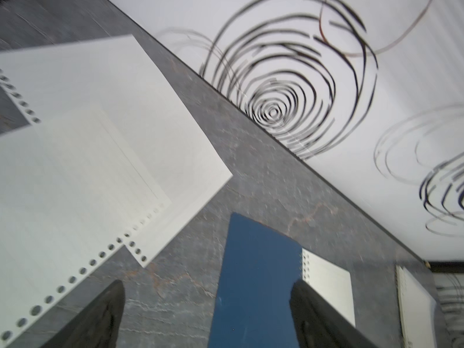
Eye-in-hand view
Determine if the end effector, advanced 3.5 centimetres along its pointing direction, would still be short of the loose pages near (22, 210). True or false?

true

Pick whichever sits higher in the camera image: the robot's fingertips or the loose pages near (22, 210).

the loose pages near (22, 210)

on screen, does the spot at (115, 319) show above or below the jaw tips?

below

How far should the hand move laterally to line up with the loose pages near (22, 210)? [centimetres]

left 16.3 centimetres

